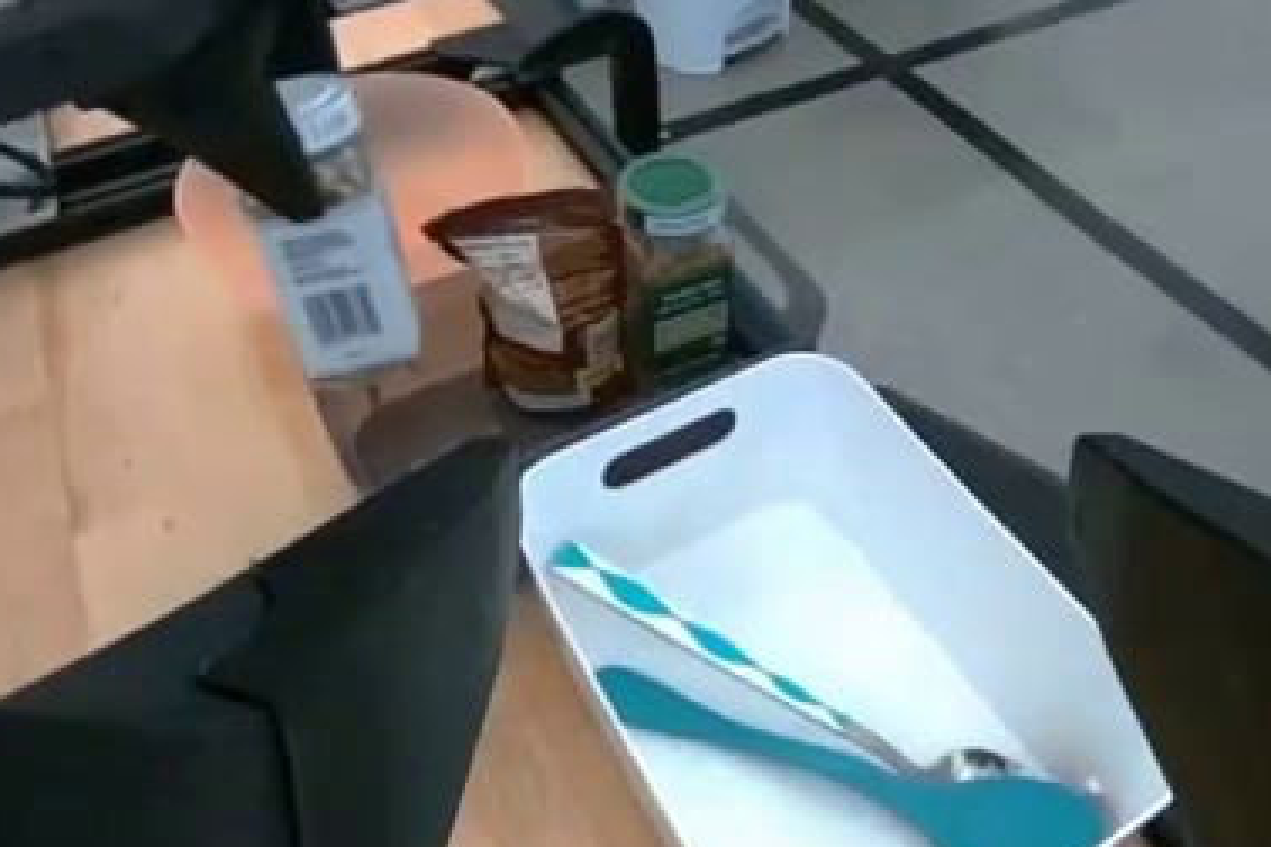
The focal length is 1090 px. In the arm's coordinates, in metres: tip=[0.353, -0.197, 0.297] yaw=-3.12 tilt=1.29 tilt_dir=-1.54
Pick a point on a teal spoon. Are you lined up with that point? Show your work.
Teal spoon: pixel (847, 771)
Where the gripper would land if it went straight down: below the image
Error right in the image: about 0.034 m
Error up in the image: about 0.118 m
Image right, in the arm's axes = (cos(yaw), sin(yaw)) = (cos(-3.12), sin(-3.12)) = (-1.000, -0.022)
Image up, in the arm's axes = (-sin(yaw), cos(yaw)) = (0.022, -1.000)
Move = error right * image right + error up * image up = 0.034 * (-1.000, -0.022) + 0.118 * (0.022, -1.000) = (-0.031, -0.119) m
New position = tip + move = (0.353, -0.197) + (-0.031, -0.119) = (0.322, -0.316) m
Length of the move = sqrt((-0.031)^2 + (-0.119)^2) = 0.123 m
Lined up (within 0.02 m)? 0.123 >= 0.02, so no
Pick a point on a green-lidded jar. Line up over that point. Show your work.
Green-lidded jar: pixel (679, 258)
Where the gripper would land if it went straight down: below the image
Error right in the image: about -0.021 m
Error up in the image: about 0.296 m
Image right, in the arm's axes = (cos(yaw), sin(yaw)) = (cos(-3.12), sin(-3.12)) = (-1.000, -0.022)
Image up, in the arm's axes = (-sin(yaw), cos(yaw)) = (0.022, -1.000)
Move = error right * image right + error up * image up = -0.021 * (-1.000, -0.022) + 0.296 * (0.022, -1.000) = (0.028, -0.296) m
New position = tip + move = (0.353, -0.197) + (0.028, -0.296) = (0.381, -0.493) m
Length of the move = sqrt(0.028^2 + (-0.296)^2) = 0.297 m
Lined up before the move (within 0.02 m)? 0.297 >= 0.02, so no
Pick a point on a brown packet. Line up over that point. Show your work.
Brown packet: pixel (541, 302)
Where the gripper would land if it went straight down: below the image
Error right in the image: about -0.078 m
Error up in the image: about 0.283 m
Image right, in the arm's axes = (cos(yaw), sin(yaw)) = (cos(-3.12), sin(-3.12)) = (-1.000, -0.022)
Image up, in the arm's axes = (-sin(yaw), cos(yaw)) = (0.022, -1.000)
Move = error right * image right + error up * image up = -0.078 * (-1.000, -0.022) + 0.283 * (0.022, -1.000) = (0.084, -0.281) m
New position = tip + move = (0.353, -0.197) + (0.084, -0.281) = (0.437, -0.478) m
Length of the move = sqrt(0.084^2 + (-0.281)^2) = 0.293 m
Lined up before the move (within 0.02 m)? 0.293 >= 0.02, so no
